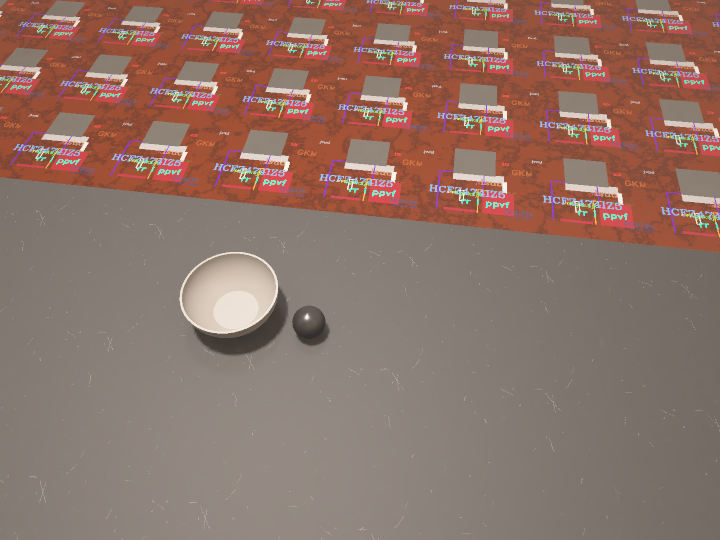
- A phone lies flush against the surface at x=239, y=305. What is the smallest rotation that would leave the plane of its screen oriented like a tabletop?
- 0 deg
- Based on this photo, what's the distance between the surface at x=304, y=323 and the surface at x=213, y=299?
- 13 cm
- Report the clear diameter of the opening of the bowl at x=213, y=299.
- 11 cm
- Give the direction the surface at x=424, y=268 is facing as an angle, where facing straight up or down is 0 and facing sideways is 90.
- 0 deg
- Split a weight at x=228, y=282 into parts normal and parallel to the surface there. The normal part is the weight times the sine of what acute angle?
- 49 deg
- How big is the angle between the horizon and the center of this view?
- 54 deg
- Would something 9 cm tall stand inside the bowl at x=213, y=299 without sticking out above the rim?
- no
